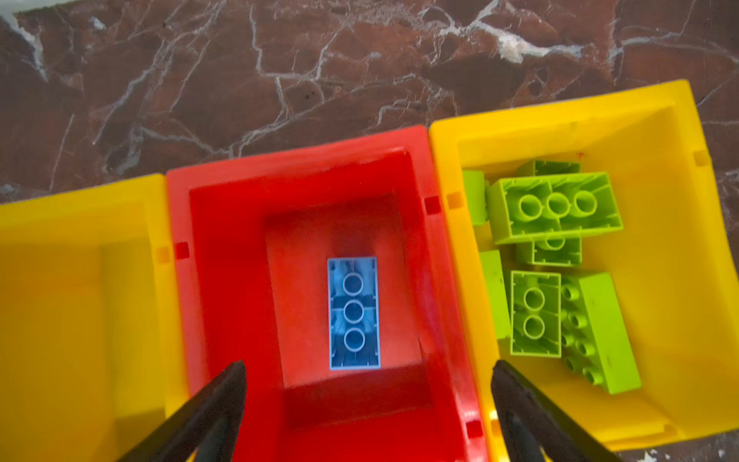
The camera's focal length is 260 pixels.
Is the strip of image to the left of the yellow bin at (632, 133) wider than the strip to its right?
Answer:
yes
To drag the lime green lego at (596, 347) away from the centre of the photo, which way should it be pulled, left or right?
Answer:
right
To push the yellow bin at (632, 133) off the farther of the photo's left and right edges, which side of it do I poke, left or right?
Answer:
right
